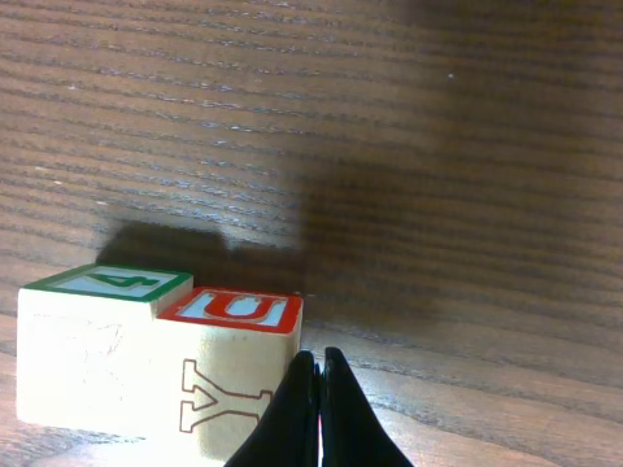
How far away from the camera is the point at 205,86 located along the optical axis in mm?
112

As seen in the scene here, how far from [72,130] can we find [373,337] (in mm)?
100

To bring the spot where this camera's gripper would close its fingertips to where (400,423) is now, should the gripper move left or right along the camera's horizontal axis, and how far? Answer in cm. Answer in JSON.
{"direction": "right", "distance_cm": 2.5}

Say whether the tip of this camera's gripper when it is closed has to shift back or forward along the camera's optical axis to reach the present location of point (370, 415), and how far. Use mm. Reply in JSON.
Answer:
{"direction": "back", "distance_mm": 29}

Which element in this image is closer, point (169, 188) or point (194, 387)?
point (194, 387)

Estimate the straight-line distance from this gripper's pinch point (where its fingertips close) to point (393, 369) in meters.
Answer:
0.032

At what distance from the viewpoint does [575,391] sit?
0.114 m

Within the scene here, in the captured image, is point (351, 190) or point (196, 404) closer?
point (196, 404)

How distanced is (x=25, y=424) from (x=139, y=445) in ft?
0.116

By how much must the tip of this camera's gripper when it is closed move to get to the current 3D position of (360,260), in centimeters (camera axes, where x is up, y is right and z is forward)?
(2.7, 1.3, 1.9)

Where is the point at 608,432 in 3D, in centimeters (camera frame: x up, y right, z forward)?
(-5.5, 8.1, 11.5)

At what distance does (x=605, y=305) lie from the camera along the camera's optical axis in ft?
0.364

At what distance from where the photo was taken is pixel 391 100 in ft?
0.356

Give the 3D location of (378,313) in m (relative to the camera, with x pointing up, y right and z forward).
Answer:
(-0.022, 0.018, 0.115)

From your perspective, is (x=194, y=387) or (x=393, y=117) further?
(x=393, y=117)

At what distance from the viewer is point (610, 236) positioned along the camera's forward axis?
0.109 m

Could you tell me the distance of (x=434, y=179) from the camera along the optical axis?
0.361 ft

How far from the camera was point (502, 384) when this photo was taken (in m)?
0.115

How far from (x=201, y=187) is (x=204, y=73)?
0.099 feet

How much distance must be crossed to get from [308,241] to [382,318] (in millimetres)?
29

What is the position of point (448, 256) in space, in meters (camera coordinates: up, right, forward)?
(-0.006, 0.036, 0.112)

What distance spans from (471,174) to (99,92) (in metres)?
0.102

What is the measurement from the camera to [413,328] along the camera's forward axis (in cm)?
11.5

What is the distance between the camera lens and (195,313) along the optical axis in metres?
0.095

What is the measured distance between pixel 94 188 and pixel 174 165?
0.024 m
